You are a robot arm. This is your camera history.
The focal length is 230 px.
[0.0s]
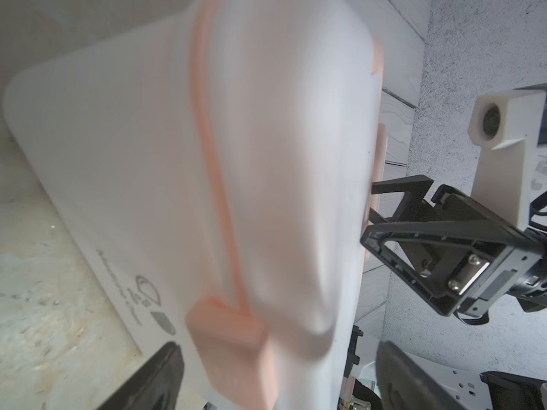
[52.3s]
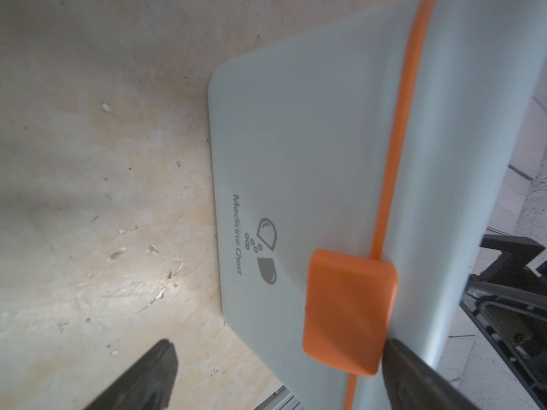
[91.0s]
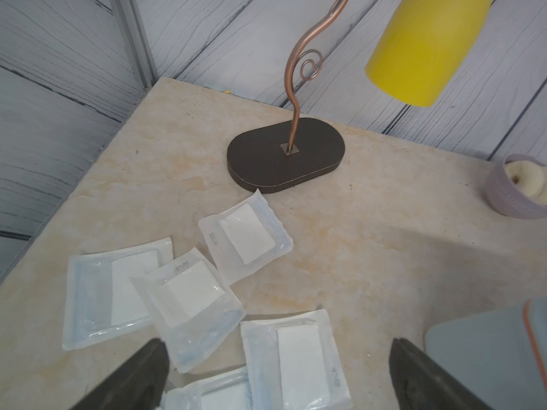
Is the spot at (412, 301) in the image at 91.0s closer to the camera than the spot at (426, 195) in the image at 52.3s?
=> No.
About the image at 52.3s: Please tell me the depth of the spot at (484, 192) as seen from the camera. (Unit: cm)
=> 6.8 centimeters.
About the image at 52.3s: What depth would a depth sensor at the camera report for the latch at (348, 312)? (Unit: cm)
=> 8.5 centimeters.
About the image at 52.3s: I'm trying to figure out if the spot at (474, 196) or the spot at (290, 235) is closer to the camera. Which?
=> The spot at (474, 196).
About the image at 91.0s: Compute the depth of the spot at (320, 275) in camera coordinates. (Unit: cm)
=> 30.5 centimeters.
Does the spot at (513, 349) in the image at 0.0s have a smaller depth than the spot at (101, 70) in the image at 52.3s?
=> No.
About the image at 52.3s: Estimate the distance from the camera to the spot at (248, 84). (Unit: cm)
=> 12.5 centimeters.
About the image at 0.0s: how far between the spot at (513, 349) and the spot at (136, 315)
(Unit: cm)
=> 84.0 centimeters.
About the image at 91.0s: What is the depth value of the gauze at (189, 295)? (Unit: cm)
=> 26.1 centimeters.
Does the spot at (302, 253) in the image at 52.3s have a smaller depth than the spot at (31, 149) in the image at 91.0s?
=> Yes.
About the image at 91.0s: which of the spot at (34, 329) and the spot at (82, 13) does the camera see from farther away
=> The spot at (82, 13).
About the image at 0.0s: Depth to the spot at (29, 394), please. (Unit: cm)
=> 12.3 centimeters.
